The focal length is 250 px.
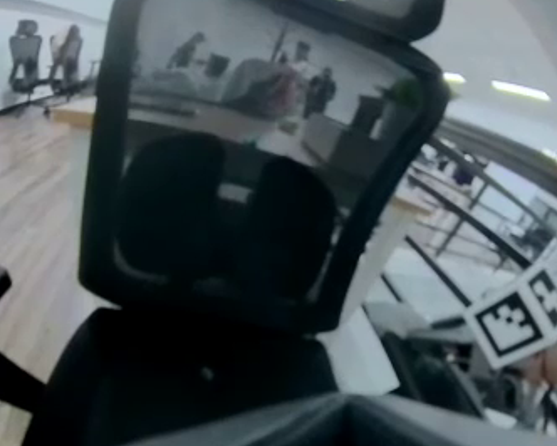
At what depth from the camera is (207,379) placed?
365mm

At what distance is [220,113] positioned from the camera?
0.344 m

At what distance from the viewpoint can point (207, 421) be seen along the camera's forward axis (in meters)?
0.303

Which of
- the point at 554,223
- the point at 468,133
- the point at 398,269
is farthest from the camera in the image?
the point at 554,223

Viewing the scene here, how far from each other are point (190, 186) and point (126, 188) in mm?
91

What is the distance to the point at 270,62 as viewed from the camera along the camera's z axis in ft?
1.104

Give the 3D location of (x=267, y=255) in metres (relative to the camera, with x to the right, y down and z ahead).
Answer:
(-0.018, 0.050, 0.396)

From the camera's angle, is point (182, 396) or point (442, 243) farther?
point (442, 243)

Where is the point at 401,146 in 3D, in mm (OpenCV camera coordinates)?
(191, -130, 373)

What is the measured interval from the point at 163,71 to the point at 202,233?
23.1cm

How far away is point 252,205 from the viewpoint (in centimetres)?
37.4

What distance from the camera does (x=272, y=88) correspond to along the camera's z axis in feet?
1.129

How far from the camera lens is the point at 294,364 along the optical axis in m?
0.429

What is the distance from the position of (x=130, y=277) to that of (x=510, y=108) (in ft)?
20.195

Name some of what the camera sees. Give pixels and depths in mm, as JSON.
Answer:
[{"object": "seat", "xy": [183, 379], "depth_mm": 353}]

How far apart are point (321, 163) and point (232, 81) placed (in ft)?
0.549

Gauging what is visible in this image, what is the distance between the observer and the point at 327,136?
36.4 centimetres

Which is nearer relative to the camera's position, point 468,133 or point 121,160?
point 121,160
